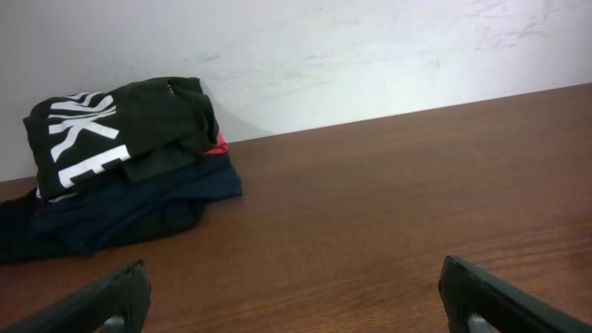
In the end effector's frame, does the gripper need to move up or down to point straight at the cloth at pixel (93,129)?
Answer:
down
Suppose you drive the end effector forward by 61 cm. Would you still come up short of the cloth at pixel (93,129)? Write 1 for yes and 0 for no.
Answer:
0
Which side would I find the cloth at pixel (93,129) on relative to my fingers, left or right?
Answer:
left
